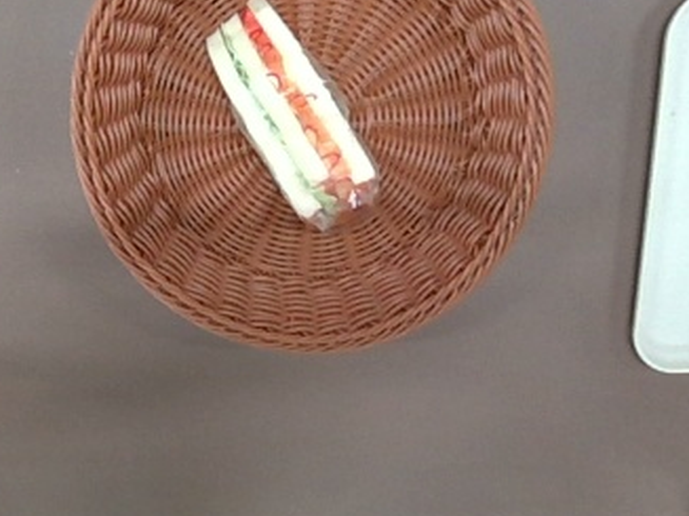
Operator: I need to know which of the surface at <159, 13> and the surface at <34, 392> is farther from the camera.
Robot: surface at <34, 392>
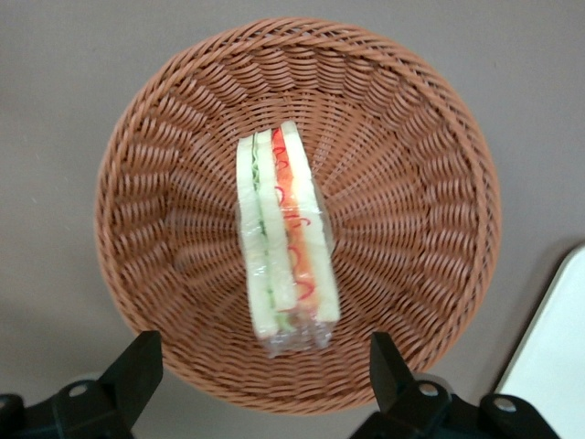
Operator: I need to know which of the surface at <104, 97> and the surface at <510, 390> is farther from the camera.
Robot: surface at <510, 390>
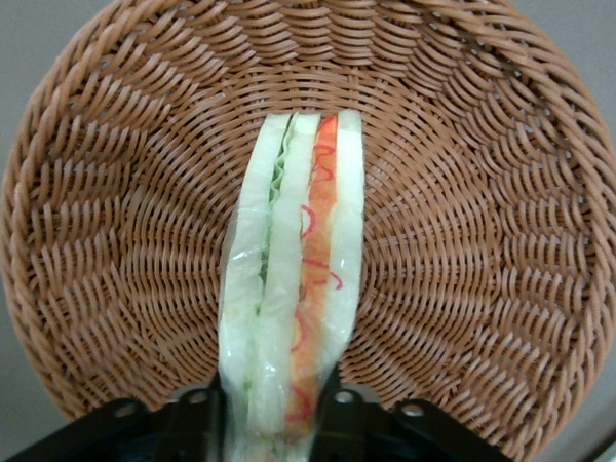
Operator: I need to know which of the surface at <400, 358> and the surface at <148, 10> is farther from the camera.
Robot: surface at <400, 358>
